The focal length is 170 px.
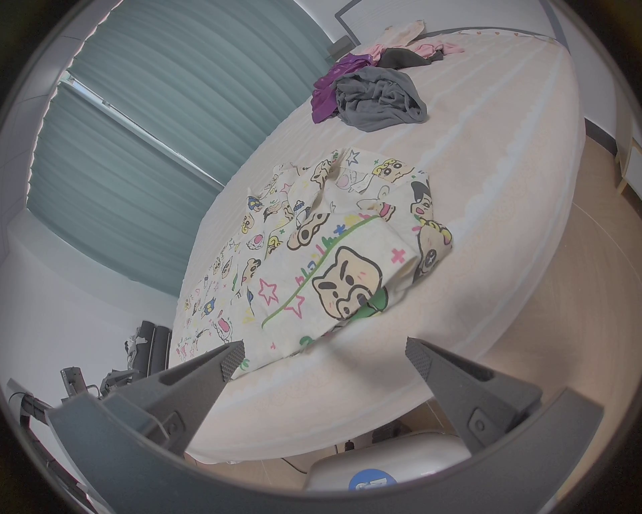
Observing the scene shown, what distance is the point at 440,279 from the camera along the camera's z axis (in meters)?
0.107

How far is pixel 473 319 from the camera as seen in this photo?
3.39 inches

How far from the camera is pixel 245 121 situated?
3.876 feet

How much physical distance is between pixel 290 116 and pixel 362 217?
123.8cm

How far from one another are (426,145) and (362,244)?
0.170 m

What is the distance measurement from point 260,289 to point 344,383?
0.109 meters

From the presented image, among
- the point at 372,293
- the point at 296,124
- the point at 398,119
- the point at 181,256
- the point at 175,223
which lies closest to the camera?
the point at 372,293

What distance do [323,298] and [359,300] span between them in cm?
2.9

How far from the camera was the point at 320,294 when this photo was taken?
121 millimetres

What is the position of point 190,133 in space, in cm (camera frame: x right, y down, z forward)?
(-109.2, -103.7, 103.3)

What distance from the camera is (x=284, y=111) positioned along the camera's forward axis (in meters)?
1.254

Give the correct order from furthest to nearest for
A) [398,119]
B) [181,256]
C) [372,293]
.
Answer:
1. [181,256]
2. [398,119]
3. [372,293]

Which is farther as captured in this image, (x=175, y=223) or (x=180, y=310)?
(x=175, y=223)

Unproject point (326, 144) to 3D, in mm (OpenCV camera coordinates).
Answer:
(11, -237, 326)

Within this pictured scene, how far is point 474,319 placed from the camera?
8.6 centimetres

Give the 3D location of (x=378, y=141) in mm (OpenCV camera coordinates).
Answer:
(85, -172, 222)

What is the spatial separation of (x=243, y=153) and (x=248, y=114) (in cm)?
34.6

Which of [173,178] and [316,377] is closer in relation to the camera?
[316,377]

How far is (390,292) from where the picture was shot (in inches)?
4.08

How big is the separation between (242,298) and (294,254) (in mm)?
126

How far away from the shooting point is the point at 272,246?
0.755 ft

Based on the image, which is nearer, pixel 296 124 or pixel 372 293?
pixel 372 293

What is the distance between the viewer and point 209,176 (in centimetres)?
131.1
